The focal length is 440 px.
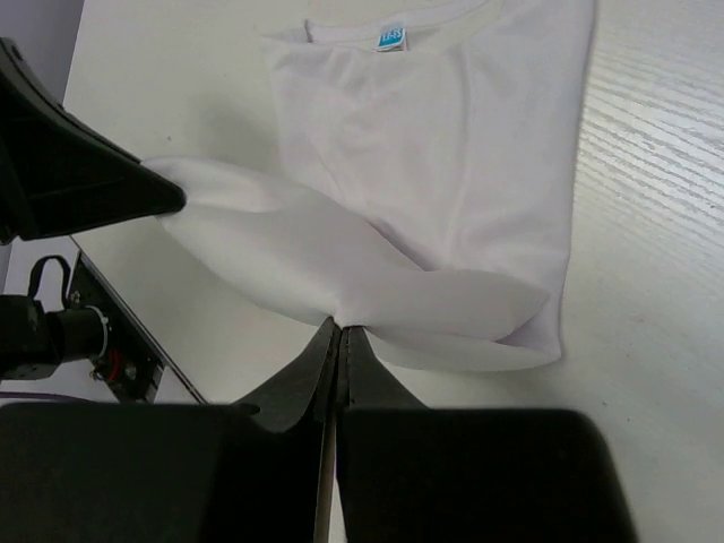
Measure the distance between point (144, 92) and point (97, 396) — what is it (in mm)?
392

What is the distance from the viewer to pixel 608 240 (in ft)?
0.82

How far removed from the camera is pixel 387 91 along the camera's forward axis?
32.1 centimetres

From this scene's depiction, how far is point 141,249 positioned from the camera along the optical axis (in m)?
0.51

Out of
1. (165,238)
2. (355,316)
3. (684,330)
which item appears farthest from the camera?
(165,238)

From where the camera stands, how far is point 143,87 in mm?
493

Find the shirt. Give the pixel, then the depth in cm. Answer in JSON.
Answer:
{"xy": [453, 170], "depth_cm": 29.7}

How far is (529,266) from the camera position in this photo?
273mm

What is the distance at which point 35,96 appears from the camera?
0.23m

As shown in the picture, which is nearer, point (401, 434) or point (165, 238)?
point (401, 434)

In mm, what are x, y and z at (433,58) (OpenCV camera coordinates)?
(49, -150, 301)

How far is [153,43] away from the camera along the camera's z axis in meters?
0.48

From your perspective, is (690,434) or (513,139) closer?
(690,434)

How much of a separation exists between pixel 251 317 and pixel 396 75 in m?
0.24

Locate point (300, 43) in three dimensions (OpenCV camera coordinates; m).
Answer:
(-0.051, -0.194, 0.363)

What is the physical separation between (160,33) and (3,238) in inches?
13.46

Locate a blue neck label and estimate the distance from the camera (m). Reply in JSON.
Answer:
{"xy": [391, 37], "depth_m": 0.317}

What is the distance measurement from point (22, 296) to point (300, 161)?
0.35 meters

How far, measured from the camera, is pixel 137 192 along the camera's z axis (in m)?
0.26
